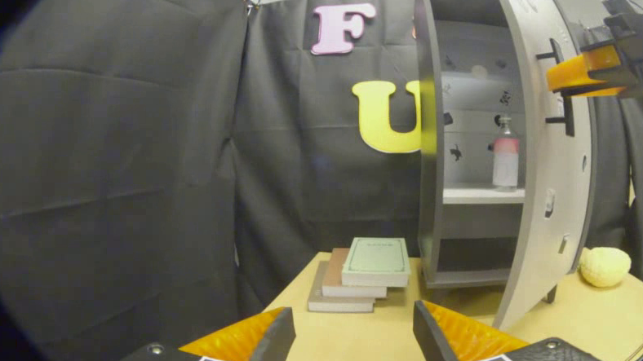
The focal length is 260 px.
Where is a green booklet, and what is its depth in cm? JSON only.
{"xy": [378, 256], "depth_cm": 73.3}
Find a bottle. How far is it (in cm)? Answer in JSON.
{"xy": [505, 144], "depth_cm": 55.1}
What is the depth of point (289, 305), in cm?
62.4
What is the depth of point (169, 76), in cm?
66.4
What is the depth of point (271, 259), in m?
1.043
